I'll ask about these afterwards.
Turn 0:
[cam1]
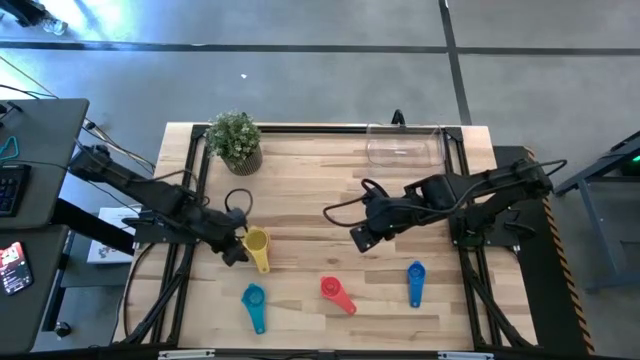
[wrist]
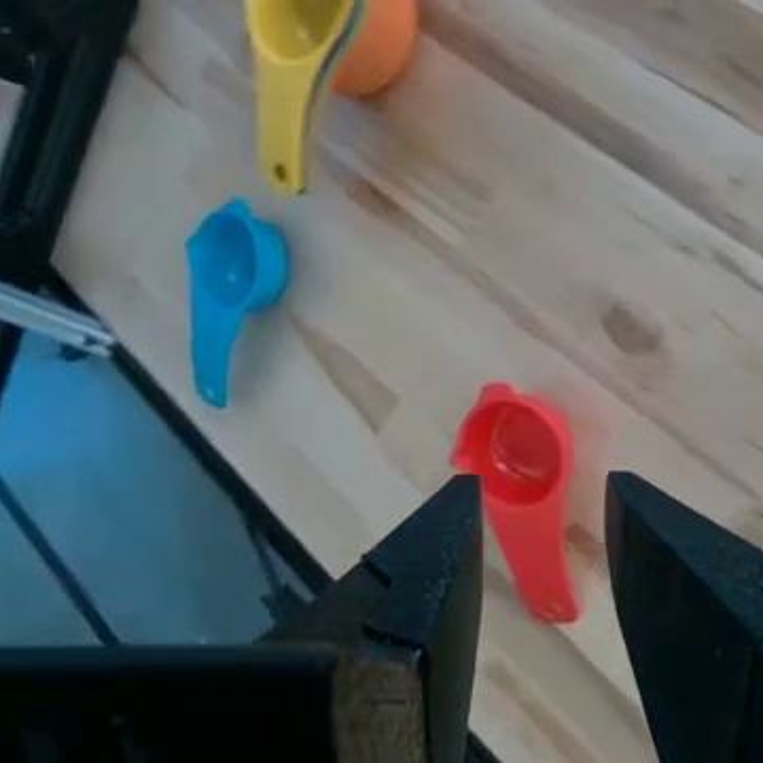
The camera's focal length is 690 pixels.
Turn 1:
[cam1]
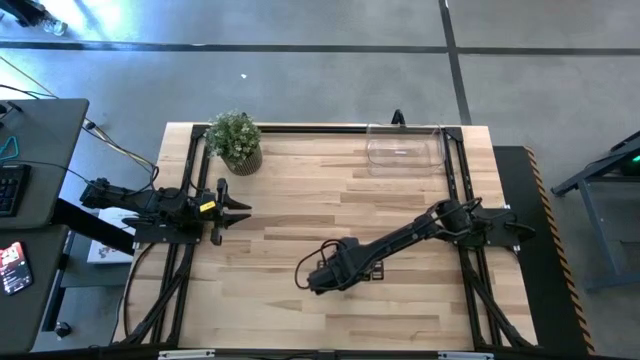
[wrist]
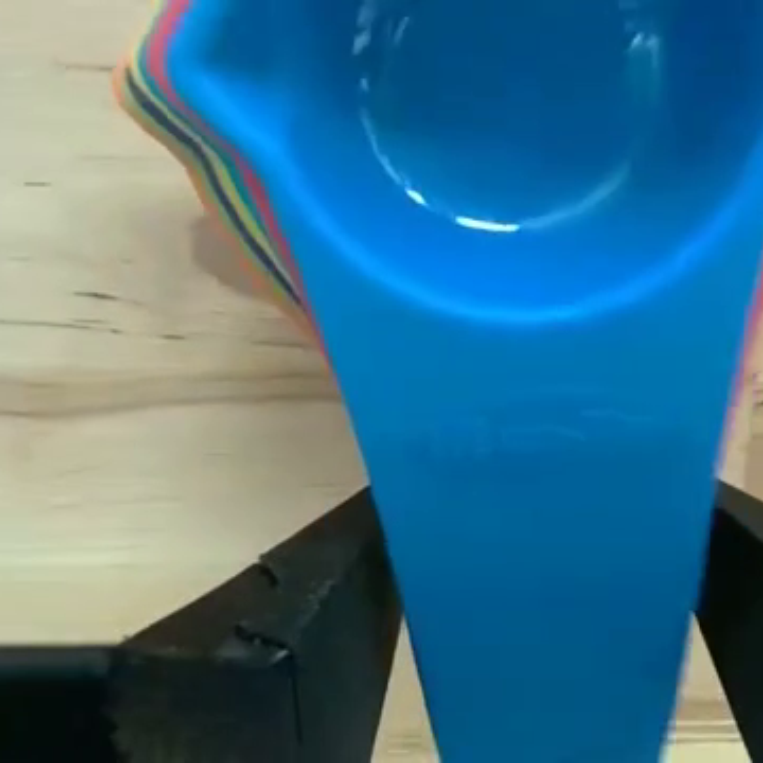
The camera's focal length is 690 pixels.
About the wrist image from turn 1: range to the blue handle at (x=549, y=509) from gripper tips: 3.3 centimeters
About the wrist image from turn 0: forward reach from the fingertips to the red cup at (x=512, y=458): 24.0 centimeters
